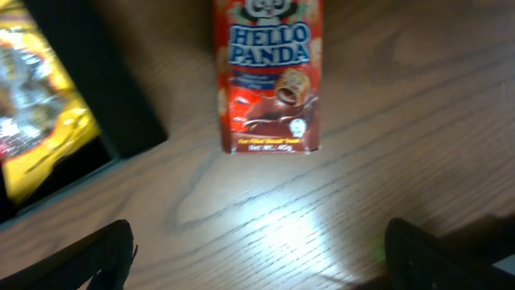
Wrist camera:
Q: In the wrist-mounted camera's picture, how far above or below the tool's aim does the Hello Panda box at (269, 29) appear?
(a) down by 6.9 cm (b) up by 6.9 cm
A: b
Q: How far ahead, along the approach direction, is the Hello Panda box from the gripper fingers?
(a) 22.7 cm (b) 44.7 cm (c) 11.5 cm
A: c
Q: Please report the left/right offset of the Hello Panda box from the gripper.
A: right by 0.8 cm
